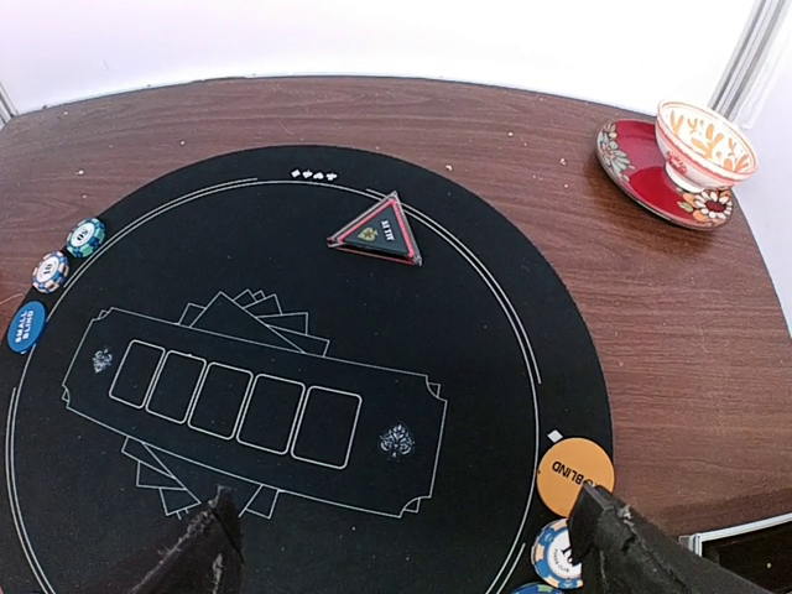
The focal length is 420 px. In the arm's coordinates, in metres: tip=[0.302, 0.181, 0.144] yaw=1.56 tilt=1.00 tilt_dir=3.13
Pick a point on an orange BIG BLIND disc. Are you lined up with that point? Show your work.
Orange BIG BLIND disc: pixel (576, 460)
Going straight down, the gripper lands at: (409, 531)
Error right in the image ≈ 0.098 m
Error up in the image ≈ 0.034 m
Image right, in the arm's axes = (cos(yaw), sin(yaw)) = (cos(1.56), sin(1.56)) = (0.011, 1.000)
Image up, in the arm's axes = (-sin(yaw), cos(yaw)) = (-1.000, 0.011)
Move = error right × image right + error up × image up = 0.098 × (0.011, 1.000) + 0.034 × (-1.000, 0.011) = (-0.033, 0.098) m
Goal = tip + move = (0.302, 0.181) + (-0.033, 0.098) = (0.269, 0.279) m
Distance to move = √((-0.033)² + 0.098²) = 0.103 m
Lined up (within 0.02 m)? 0.103 ≥ 0.02, so no
